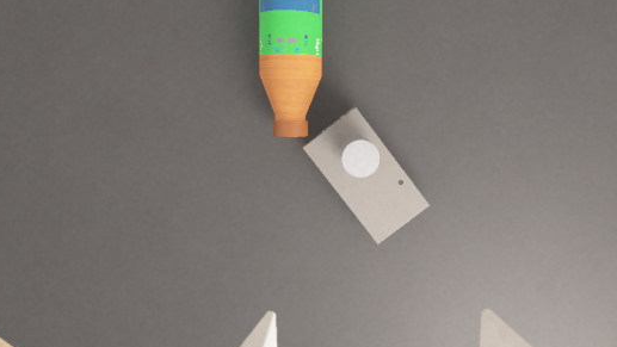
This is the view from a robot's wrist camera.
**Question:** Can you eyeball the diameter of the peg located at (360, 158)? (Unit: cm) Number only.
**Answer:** 2.9

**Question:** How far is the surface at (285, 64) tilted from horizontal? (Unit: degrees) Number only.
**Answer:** 5

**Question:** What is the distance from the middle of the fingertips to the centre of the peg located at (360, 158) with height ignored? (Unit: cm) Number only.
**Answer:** 2.8

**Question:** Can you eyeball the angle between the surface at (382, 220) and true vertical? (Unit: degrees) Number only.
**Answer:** 90

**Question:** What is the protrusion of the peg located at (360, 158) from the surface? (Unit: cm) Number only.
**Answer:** 4.9

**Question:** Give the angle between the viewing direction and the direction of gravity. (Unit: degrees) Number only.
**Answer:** 9

